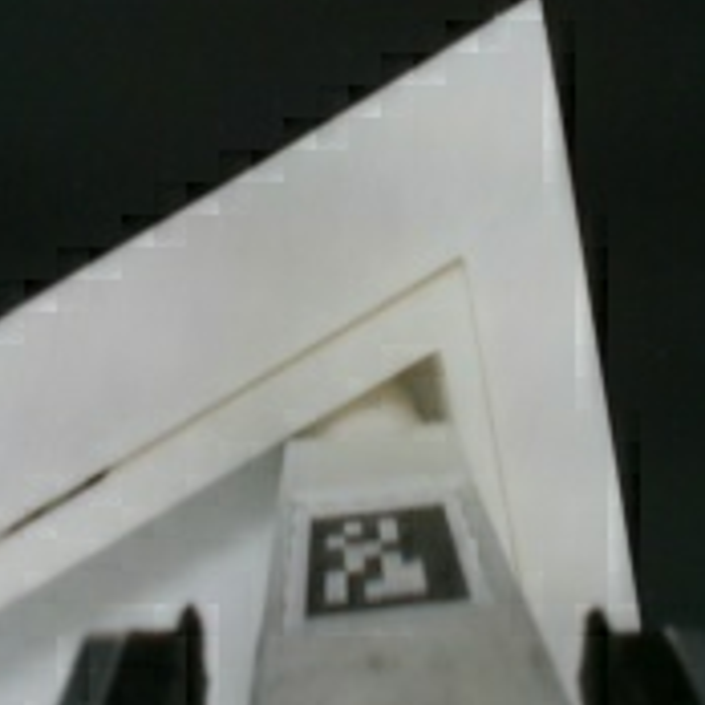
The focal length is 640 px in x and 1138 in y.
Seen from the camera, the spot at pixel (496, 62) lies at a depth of 111 mm.
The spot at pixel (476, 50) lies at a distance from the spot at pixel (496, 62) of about 4 mm.
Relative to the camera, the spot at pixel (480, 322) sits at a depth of 115 mm.
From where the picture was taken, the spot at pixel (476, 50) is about 110 mm away.
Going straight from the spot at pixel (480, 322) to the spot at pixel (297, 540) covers 43 mm.
